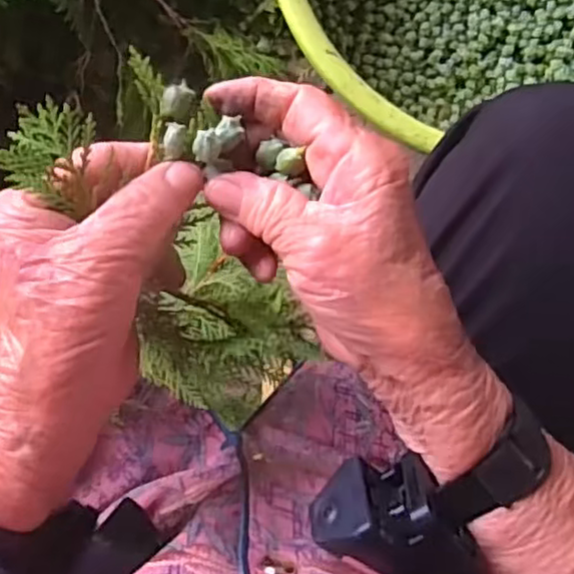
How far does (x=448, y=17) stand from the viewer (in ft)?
2.22

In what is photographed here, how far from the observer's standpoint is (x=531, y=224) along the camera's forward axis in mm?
362

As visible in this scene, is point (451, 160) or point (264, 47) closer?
point (451, 160)

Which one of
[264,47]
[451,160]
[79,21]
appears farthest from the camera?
[264,47]

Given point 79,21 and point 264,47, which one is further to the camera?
point 264,47

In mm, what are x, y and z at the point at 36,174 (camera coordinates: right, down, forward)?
(-90, -41, 234)

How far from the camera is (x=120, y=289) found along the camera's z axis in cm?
23.8

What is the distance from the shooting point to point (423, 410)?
10.09 inches

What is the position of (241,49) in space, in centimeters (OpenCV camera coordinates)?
(-4.9, -25.6, 68.3)

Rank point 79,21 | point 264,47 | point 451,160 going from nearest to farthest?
point 451,160 < point 79,21 < point 264,47

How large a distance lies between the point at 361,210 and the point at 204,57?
0.49 meters

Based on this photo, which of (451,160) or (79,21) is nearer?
(451,160)

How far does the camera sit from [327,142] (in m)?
0.25

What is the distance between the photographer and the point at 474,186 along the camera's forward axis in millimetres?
388

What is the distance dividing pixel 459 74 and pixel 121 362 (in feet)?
1.82

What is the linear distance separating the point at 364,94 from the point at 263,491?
1.178 ft

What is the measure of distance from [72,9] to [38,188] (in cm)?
45.9

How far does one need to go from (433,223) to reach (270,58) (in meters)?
0.39

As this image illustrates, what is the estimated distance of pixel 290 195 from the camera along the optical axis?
253mm

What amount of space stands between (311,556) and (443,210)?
0.21 meters

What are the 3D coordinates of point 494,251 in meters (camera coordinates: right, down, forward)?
(0.114, -0.022, 0.374)

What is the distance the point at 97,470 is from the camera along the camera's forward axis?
388 mm

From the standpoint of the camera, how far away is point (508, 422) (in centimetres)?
26.5
